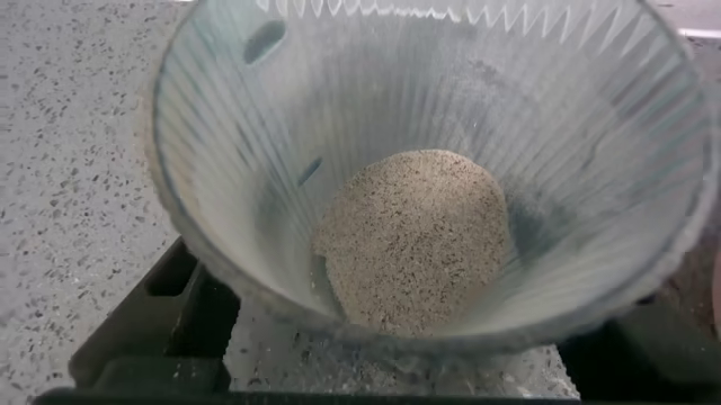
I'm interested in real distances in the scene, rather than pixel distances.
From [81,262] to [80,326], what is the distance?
0.028 m

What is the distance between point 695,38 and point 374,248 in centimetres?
21.5

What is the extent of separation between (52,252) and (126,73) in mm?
108

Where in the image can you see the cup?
(225, 169)

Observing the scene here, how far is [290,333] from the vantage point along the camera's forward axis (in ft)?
0.461

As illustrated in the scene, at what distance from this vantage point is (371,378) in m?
0.132

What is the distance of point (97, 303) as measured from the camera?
14.9cm

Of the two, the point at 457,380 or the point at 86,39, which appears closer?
the point at 457,380

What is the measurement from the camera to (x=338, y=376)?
0.133 metres

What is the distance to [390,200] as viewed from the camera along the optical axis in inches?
6.32

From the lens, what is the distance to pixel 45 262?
158mm

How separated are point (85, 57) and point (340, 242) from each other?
0.643 ft

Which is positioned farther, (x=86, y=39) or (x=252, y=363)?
(x=86, y=39)

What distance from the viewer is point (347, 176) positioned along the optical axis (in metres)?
0.167

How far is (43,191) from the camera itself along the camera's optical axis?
0.572 ft

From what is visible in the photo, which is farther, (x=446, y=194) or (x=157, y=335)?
(x=446, y=194)

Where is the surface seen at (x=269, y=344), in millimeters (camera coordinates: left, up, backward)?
(32, -55, -139)

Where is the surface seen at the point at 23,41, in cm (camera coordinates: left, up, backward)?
(20.4, 9.9, -22.3)
